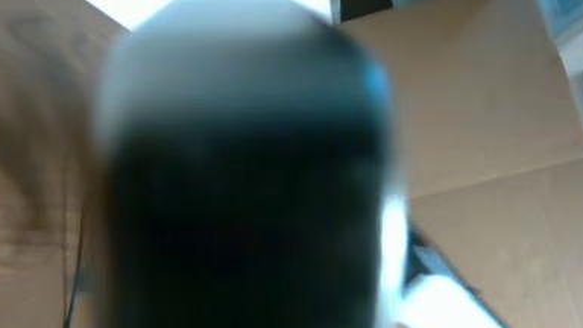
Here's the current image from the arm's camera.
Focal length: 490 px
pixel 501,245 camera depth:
105.6 cm.
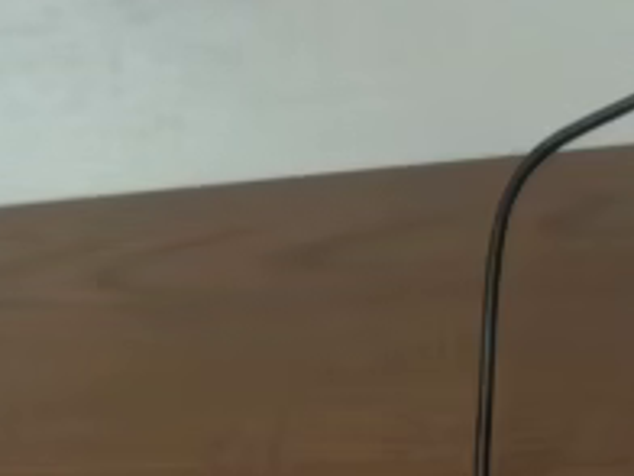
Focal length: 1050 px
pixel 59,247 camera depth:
61.0 cm.
